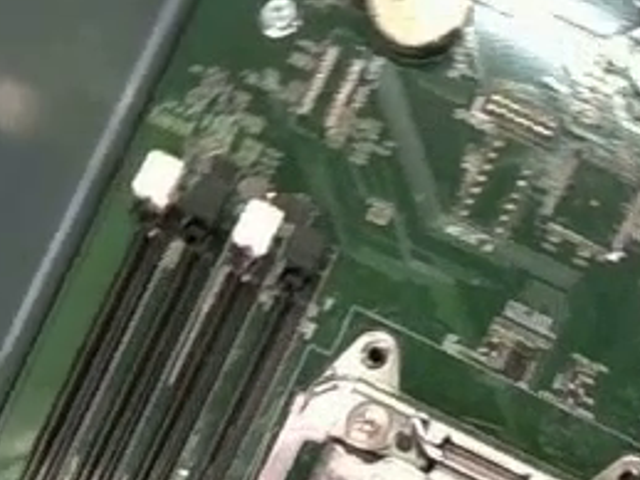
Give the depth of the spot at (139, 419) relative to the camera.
19.7 centimetres
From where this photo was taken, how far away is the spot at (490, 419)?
19.3 centimetres
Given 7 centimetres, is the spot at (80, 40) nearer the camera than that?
no
